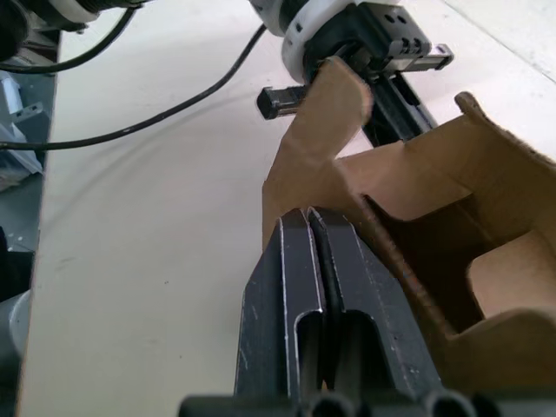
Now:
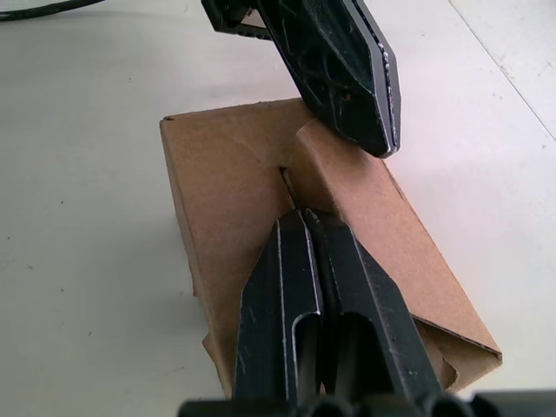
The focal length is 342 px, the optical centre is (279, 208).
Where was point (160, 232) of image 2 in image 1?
hidden
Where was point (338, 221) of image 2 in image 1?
on the gripper
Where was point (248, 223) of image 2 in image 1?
hidden
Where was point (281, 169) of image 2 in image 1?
hidden
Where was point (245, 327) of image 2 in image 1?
on the gripper
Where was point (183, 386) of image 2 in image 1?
out of view
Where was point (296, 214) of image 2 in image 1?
on the gripper
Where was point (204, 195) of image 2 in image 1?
hidden
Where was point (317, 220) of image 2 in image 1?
on the gripper
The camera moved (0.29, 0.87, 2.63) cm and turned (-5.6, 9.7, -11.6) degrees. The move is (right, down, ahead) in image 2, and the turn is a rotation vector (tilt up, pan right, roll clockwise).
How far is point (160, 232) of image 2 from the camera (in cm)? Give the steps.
Same point in image 1: hidden, so can't triangulate
Depth by eye: about 15.0 cm
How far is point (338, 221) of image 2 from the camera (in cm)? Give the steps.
Same point in image 1: it moves with the camera, so can't triangulate
Depth by eye: about 9.3 cm
